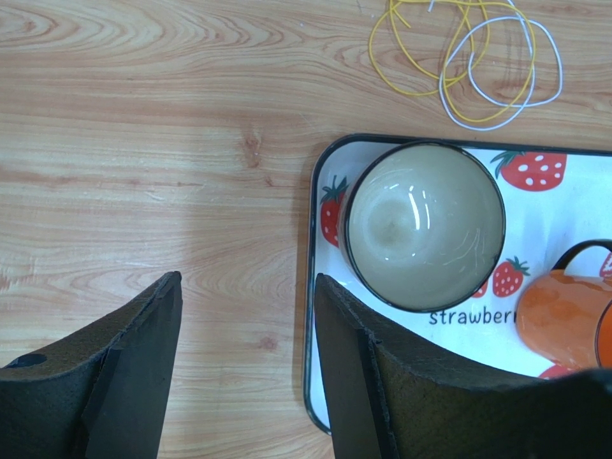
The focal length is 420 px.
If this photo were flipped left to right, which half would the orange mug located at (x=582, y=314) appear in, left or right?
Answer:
Left
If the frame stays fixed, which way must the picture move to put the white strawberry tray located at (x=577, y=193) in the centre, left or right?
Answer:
Left
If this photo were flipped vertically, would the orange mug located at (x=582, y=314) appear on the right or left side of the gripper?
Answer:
Right
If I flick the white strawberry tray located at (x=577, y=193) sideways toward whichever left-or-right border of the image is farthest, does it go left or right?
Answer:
Left
